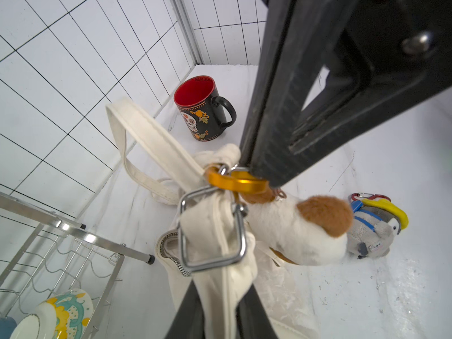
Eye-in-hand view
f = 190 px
To shove the plush toy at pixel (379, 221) toward the middle of the image, which side of it do you press on, left or right?
right
The arm sets a ruler down so it separates the plush toy from the red-lined mug. Which side of the ruler is the plush toy on in the image, right or left?
right
Would a depth camera at this viewpoint give the red-lined mug a greater depth reading than the plush toy?
yes
Pulled directly away from the camera, would the red-lined mug lead the way ahead of the plush toy?
yes
